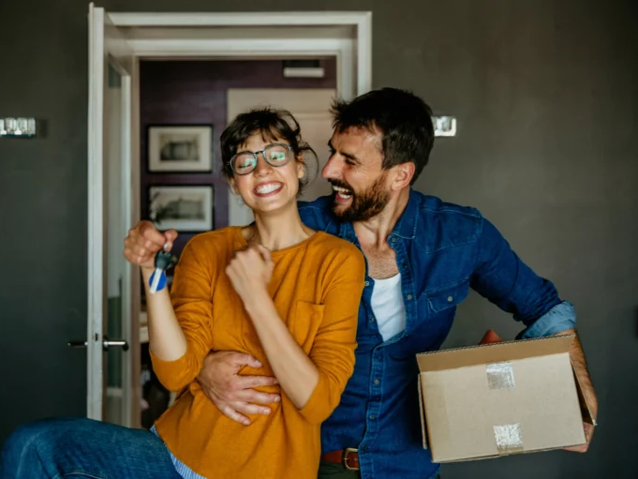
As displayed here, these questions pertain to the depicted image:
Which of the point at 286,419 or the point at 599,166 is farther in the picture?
the point at 599,166

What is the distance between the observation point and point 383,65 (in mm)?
2827

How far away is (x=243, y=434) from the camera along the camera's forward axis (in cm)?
126

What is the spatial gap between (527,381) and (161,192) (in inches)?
162

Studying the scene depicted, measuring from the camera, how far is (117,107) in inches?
107

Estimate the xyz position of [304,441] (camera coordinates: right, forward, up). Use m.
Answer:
(-0.03, 1.27, -0.41)

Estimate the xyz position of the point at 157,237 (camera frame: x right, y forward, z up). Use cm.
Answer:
(-29, 114, 0)

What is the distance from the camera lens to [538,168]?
2867 millimetres

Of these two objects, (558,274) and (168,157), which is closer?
(558,274)

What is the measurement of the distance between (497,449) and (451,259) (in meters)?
0.56

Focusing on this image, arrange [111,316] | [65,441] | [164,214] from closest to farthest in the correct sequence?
[65,441], [111,316], [164,214]

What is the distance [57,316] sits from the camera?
9.41ft

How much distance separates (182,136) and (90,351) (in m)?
3.09

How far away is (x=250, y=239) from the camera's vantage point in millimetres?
1543

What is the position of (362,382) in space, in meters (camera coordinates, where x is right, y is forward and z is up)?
(0.11, 1.58, -0.36)

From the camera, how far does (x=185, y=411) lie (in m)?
1.34

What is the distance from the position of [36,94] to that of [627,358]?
2944 millimetres

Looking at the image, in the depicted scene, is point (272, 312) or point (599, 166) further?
point (599, 166)

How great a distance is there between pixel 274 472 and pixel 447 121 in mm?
1957

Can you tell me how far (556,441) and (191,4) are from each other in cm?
234

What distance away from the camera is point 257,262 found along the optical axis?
1.22 m

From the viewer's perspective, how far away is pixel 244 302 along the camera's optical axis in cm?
122

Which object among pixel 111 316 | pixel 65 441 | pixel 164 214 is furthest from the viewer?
pixel 164 214
